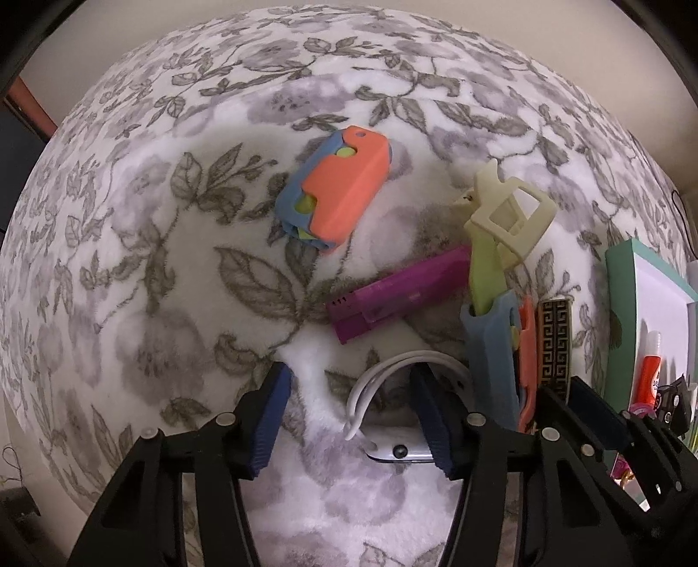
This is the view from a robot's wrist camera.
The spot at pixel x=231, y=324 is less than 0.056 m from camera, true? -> no
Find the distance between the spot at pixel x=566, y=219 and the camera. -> roughly 0.140 m
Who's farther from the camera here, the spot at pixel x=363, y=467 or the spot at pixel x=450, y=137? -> the spot at pixel x=450, y=137
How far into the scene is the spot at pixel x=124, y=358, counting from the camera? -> roughly 0.122 m
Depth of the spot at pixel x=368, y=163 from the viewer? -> roughly 0.121 m
